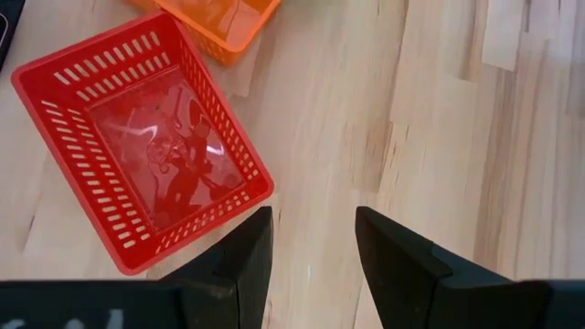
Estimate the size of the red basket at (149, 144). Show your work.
Real size: about 14.8 cm
Edges: (89, 39), (201, 235)
Size in the image = sqrt((201 - 89)^2 + (235 - 39)^2) = 226 px
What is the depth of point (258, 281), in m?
0.08
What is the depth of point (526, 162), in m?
0.31
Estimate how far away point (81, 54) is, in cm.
19.6
